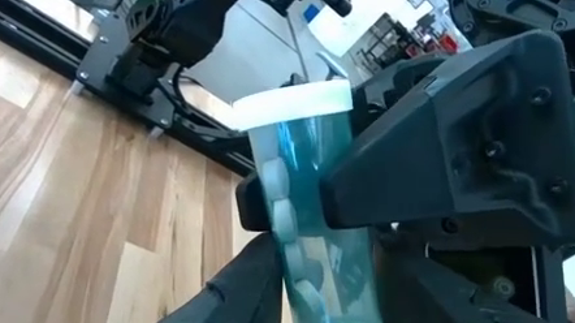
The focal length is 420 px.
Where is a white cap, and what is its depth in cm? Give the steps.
Position in the image: (312, 99)
Edges: (233, 114), (350, 92)
Apparent span = sqrt((350 - 233)^2 + (114 - 92)^2) = 119 px
Actual span: about 2.5 cm
Distance from the camera = focal length * actual span / apparent span = 420 * 2.5 / 119 = 8.8 cm
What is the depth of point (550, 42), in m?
0.115
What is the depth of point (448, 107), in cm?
10.6
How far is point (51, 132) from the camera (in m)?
0.441
